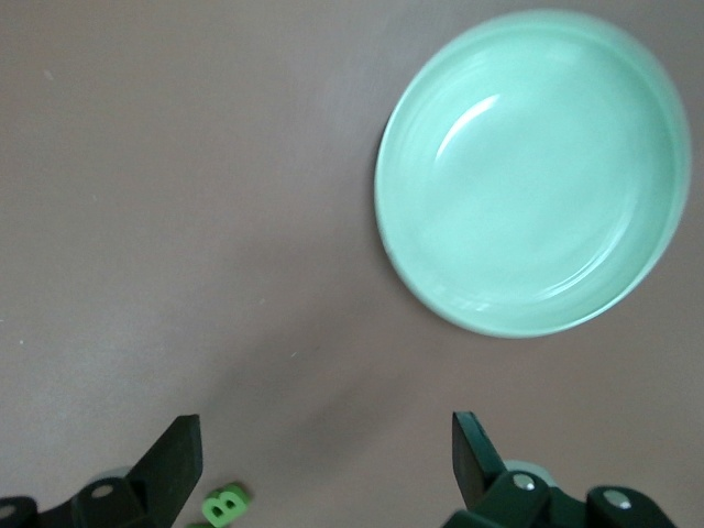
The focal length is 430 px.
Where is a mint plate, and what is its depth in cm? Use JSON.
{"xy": [532, 176], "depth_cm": 29.2}
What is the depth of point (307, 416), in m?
0.32
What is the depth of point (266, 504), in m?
0.33
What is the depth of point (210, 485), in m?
0.33
